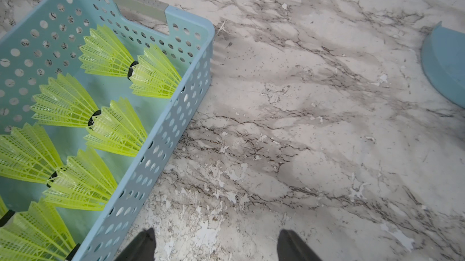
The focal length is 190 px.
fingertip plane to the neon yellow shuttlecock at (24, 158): 10.2 cm.
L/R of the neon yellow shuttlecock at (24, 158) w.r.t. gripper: Left.
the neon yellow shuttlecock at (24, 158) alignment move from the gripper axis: Left by 19.4 cm, down by 2.0 cm.
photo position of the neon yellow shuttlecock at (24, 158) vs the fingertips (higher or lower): Higher.
